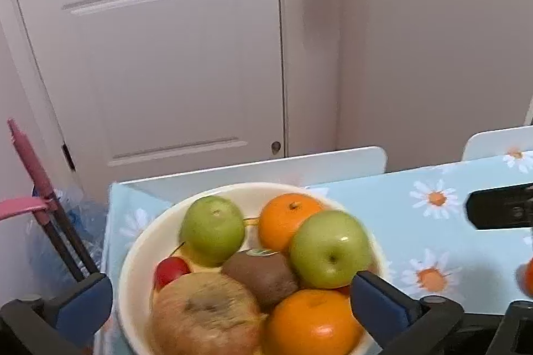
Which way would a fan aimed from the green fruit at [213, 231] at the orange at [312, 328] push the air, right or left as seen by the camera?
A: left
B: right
B
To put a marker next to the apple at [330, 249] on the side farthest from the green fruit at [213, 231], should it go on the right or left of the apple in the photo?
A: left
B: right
B
